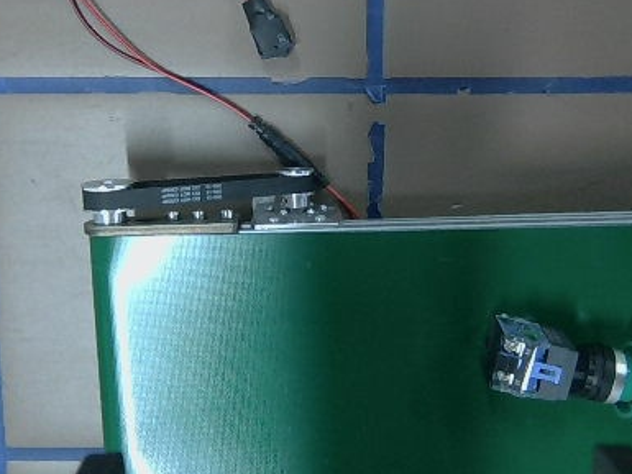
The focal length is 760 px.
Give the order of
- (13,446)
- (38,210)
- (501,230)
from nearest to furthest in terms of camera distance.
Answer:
(501,230)
(38,210)
(13,446)

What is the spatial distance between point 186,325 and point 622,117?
0.944 ft

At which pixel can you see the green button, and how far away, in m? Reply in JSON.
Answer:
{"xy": [563, 373], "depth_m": 0.402}

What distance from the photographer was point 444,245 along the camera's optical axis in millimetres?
402

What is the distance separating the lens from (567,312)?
41.4 centimetres

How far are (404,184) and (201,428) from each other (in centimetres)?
18.6

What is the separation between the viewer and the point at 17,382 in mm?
488

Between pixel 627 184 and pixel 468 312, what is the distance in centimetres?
14.6

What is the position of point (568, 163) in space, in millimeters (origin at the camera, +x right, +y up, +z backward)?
(155, 45, -469)

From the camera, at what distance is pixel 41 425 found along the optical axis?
495mm

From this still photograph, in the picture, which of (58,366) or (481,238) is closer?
(481,238)

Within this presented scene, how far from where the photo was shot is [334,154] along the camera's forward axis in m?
0.461

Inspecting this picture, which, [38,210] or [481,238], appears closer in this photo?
[481,238]

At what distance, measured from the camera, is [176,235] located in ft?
1.295

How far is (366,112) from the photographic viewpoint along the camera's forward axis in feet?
1.498

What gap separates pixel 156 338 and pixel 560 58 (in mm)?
286

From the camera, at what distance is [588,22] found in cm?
45.0

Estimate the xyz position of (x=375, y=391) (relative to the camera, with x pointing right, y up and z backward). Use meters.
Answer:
(0.032, -0.083, -0.419)
